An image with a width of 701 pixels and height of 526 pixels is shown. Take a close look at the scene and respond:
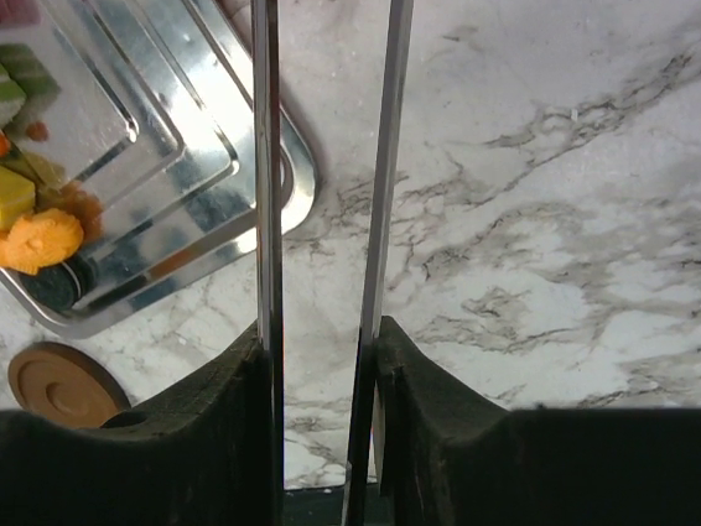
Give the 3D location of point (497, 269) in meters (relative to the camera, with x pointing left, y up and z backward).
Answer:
(-0.076, -0.003, -0.254)

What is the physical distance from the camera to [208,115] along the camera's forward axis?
10.03 inches

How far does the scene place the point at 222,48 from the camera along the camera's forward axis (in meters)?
0.235

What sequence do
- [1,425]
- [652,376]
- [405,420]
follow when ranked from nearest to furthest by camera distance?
[1,425], [405,420], [652,376]

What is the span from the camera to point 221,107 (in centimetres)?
25.1

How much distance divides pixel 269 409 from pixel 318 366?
0.708ft

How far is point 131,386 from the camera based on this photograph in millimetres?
378

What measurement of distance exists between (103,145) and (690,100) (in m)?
0.294

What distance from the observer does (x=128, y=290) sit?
0.326 metres

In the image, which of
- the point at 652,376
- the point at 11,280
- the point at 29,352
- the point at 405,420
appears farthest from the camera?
the point at 29,352

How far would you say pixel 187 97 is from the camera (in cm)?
25.3

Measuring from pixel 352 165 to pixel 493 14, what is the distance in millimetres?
92

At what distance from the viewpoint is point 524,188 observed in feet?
0.758

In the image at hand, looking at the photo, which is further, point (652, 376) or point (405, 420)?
point (652, 376)

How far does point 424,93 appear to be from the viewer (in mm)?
223

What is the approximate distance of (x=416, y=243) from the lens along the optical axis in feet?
0.848

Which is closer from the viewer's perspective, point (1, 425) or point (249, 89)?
point (1, 425)

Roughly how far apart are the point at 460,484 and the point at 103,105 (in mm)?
289

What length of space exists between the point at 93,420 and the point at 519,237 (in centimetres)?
36.5

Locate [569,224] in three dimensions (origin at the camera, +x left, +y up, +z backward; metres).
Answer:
(-0.105, 0.018, -0.233)

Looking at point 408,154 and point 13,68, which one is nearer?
point 408,154

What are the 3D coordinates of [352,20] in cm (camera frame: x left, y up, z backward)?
(-0.1, 10.8, -21.6)

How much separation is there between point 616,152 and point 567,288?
7.1 cm
